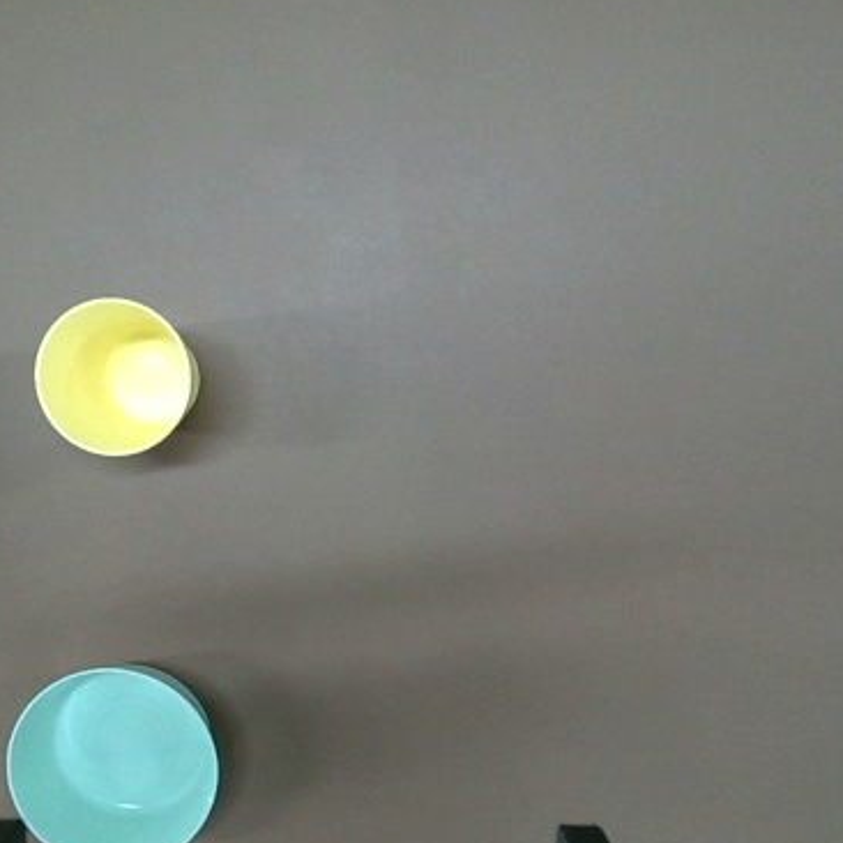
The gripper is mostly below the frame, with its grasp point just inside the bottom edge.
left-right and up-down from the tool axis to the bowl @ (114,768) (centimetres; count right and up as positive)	-13.6, -13.4
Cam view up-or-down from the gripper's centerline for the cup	up
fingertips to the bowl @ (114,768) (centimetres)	41.7
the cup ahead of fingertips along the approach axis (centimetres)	35.5
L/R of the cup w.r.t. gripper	left
